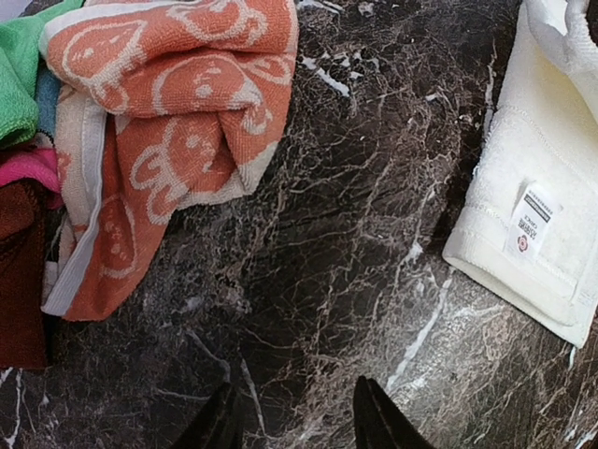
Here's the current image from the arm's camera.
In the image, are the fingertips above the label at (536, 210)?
No.

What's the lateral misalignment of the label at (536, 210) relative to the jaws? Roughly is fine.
Right: 14cm.

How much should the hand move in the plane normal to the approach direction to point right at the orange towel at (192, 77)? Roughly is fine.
Left: 5cm; up: 10cm.

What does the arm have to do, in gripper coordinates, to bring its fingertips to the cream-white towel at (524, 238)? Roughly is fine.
Right: 13cm; up: 2cm; forward: 7cm.

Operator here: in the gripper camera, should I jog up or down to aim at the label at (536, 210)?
Up.

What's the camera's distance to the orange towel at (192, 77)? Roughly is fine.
13cm.

